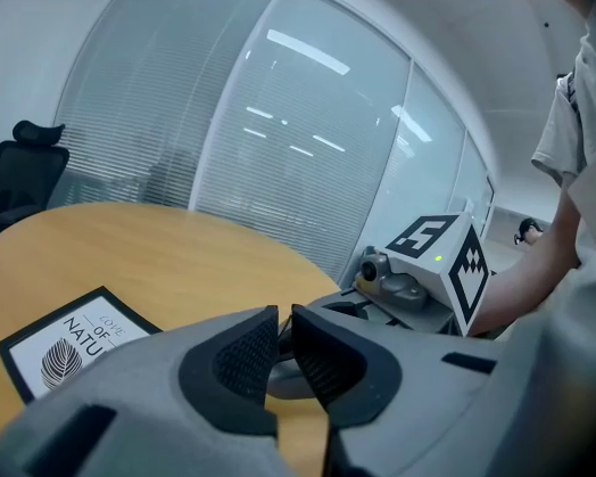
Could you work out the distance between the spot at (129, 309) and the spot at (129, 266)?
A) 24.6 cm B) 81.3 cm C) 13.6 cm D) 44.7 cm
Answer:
C
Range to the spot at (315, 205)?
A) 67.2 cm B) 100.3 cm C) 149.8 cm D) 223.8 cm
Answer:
B
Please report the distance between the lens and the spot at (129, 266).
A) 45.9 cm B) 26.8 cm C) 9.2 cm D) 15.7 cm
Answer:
B
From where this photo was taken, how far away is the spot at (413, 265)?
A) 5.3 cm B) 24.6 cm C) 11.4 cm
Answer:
C
